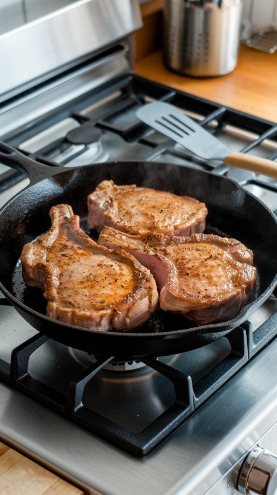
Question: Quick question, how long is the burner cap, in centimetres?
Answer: 5 centimeters

